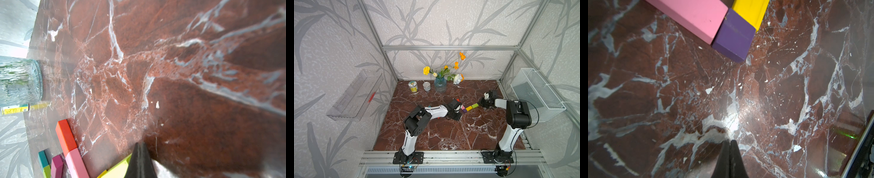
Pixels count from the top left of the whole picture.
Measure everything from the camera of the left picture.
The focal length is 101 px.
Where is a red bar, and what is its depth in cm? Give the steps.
Pixel: (65, 135)
Edge pixels: (59, 121), (71, 150)
Size in the image = √((71 - 59)² + (150 - 121)²) = 31 px
Real size ≈ 5.8 cm
Depth = focal length × real size / size in the image = 101 × 5.8 / 31 = 18.9 cm
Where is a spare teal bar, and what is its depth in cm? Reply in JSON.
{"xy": [42, 159], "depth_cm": 33.4}
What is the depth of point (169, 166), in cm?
8.4
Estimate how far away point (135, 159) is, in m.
0.072
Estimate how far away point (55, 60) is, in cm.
21.1
